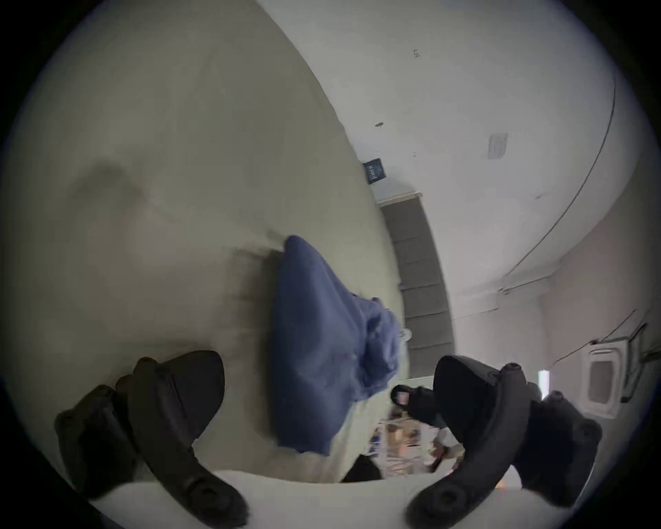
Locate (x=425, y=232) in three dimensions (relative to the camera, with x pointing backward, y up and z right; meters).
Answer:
(-1.103, 0.204, 0.578)

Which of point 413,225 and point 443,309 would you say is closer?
point 443,309

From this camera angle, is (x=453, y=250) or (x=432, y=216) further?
(x=453, y=250)

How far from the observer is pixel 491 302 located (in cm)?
326.1

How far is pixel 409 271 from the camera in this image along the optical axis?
104.4 centimetres

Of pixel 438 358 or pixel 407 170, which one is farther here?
pixel 407 170

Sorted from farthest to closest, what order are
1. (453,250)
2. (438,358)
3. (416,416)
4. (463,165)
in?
(453,250)
(463,165)
(438,358)
(416,416)

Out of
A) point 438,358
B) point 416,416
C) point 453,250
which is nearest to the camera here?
point 416,416

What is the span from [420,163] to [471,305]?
3.728 m

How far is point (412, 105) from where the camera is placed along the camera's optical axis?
27.16 inches

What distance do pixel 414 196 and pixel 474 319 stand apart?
361.3cm

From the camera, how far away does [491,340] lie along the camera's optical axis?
2992mm

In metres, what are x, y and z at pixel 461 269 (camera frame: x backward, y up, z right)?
(-2.318, -0.057, 1.805)

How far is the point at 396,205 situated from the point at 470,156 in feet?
2.086

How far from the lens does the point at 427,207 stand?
143.2cm

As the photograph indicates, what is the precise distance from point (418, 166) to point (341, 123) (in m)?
0.575

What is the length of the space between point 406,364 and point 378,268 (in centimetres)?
60.4

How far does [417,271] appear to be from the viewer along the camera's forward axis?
1029 mm

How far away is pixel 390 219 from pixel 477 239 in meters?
1.536

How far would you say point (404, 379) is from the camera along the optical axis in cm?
80.8

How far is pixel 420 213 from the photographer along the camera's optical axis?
1160mm

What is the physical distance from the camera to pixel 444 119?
2.406 ft

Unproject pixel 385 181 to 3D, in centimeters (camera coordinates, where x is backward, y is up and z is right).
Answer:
(-118.2, 55.5, 35.7)
